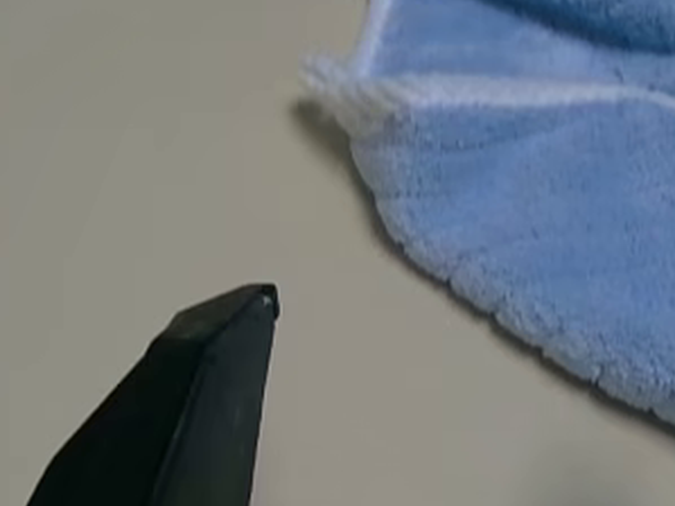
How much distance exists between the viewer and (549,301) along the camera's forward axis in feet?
0.56

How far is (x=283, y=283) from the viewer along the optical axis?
18.7 centimetres

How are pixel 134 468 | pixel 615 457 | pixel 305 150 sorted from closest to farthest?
pixel 134 468, pixel 615 457, pixel 305 150

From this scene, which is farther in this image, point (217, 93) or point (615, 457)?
point (217, 93)

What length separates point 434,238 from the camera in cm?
18.5

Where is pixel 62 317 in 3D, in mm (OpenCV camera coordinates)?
(-53, 13, 182)

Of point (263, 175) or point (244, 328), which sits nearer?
point (244, 328)

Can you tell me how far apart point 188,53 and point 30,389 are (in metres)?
0.11

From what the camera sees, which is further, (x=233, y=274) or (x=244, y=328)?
(x=233, y=274)

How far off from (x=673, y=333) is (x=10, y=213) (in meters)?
0.14

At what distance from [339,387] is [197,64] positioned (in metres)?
0.11

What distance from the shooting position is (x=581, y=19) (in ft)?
0.80

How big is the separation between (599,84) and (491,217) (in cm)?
5.4

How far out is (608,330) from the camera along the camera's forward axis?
0.17m

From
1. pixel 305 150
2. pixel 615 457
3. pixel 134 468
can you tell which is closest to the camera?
pixel 134 468

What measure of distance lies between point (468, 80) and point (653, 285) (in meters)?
0.07

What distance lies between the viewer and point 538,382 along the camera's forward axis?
0.17m

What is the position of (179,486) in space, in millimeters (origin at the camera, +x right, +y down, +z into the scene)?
(-14, 21, 84)

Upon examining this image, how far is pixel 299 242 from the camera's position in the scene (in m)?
0.19

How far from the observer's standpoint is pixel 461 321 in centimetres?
17.8

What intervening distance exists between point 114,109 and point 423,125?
7.7 centimetres

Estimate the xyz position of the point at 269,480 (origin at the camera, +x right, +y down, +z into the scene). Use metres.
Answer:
(-0.011, 0.039, 0.157)

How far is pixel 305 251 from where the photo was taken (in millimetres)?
192
